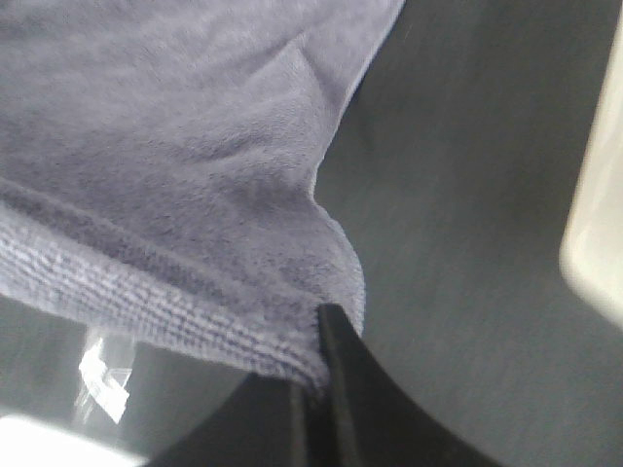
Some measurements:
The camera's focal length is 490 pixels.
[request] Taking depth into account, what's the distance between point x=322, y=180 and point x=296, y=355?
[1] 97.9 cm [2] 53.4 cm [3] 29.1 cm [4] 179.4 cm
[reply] 3
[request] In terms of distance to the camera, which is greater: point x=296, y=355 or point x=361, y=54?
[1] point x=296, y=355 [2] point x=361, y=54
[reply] 2
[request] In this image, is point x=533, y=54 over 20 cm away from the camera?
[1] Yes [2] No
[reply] 1
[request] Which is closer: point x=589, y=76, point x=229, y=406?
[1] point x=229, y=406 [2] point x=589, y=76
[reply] 1
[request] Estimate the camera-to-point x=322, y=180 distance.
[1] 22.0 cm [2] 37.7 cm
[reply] 2
